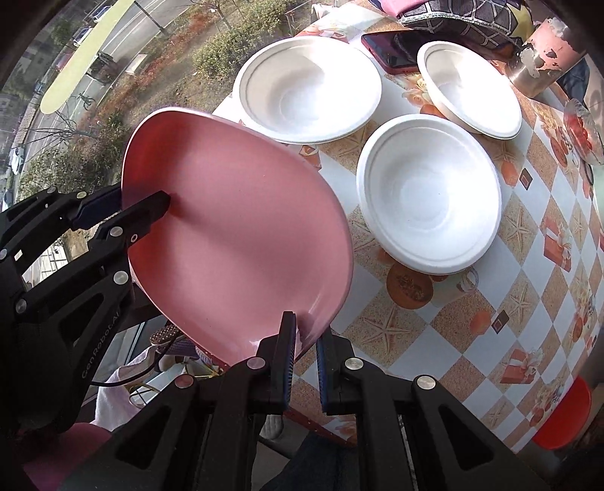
(1) Need depth of the point at (x=421, y=357) from the camera.
Solution: 19.2 cm
(2) How much larger is the depth of the point at (x=446, y=314) than that of the point at (x=122, y=289)?
Solution: 10.0 cm
(3) How far away does the point at (x=470, y=162) sit from the point where this was shot?
Solution: 13.5 cm
(4) Length of the straight line joining the point at (x=122, y=289) and the point at (x=446, y=314)?
Solution: 24.7 cm
(5) Quick one: depth of the point at (x=373, y=183)?
Solution: 16.0 cm
(6) What's the camera depth reading for the point at (x=416, y=207)?
Solution: 17.9 cm
